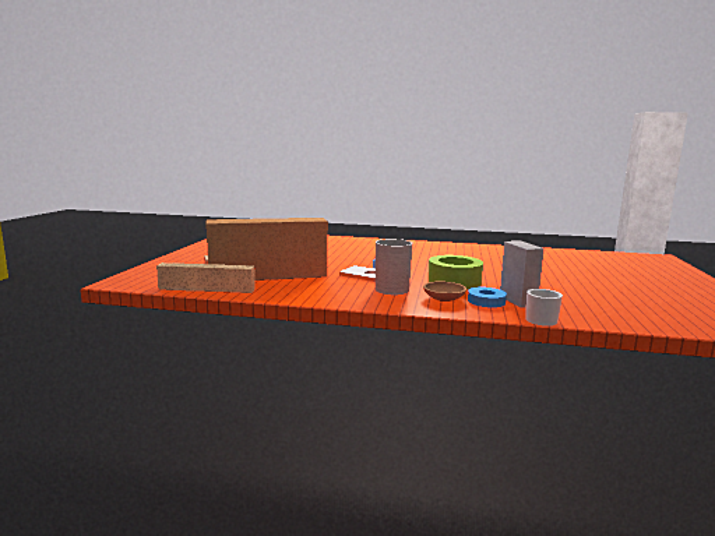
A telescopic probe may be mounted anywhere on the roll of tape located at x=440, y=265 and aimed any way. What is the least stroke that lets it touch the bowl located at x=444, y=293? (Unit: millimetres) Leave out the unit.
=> 32
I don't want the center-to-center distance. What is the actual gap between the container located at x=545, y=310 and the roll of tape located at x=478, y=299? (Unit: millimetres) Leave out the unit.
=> 61
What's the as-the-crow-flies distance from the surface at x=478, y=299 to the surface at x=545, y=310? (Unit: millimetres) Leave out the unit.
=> 135
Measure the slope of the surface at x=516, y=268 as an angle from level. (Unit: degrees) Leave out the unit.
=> 90
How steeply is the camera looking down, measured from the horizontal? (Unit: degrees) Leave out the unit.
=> 14
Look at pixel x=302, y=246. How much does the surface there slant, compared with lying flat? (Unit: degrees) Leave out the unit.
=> 90
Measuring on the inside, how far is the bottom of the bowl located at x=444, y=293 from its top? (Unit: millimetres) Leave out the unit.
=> 18
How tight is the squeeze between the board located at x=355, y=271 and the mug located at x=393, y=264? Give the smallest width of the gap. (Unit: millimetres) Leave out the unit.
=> 31
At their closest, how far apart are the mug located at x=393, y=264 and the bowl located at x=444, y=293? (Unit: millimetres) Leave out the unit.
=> 36
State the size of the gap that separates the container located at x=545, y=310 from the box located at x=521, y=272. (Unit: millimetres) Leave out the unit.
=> 39
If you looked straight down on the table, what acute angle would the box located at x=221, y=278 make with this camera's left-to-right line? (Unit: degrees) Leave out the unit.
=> 3
